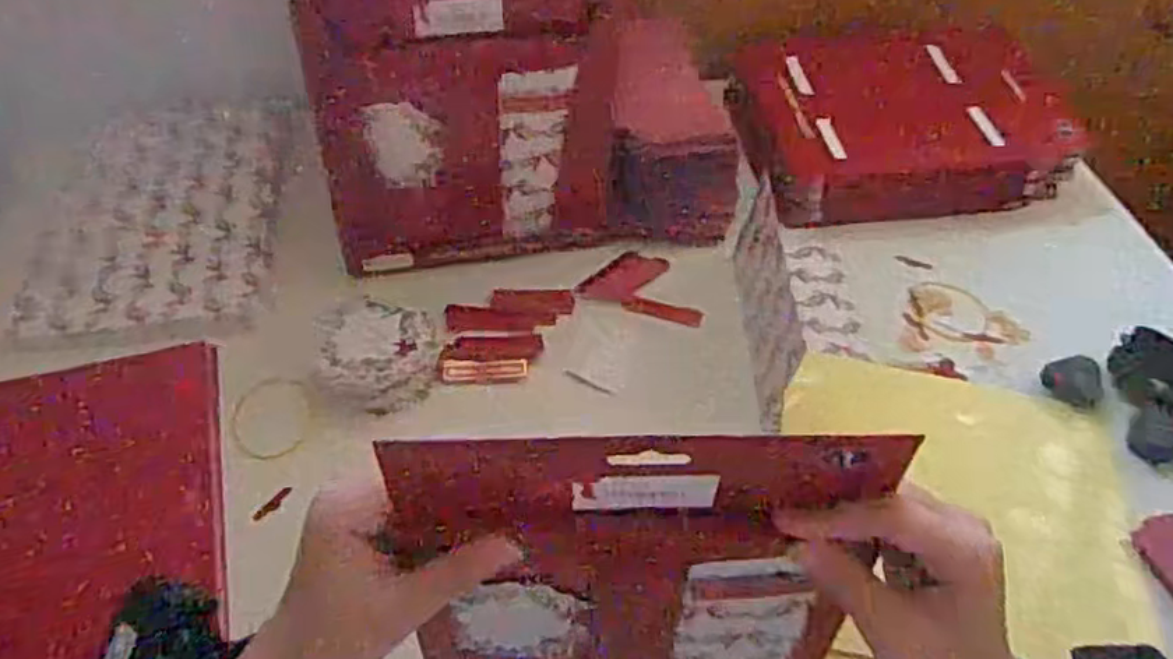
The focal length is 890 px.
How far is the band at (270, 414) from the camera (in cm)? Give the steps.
Edges: (271, 377), (270, 460)
Real span ≈ 5.6 cm
Apparent span = √((271 - 270)² + (460 - 377)²) = 83 px
Depth = focal length · real span / apparent span = 890 · 5.6 / 83 = 60.0 cm
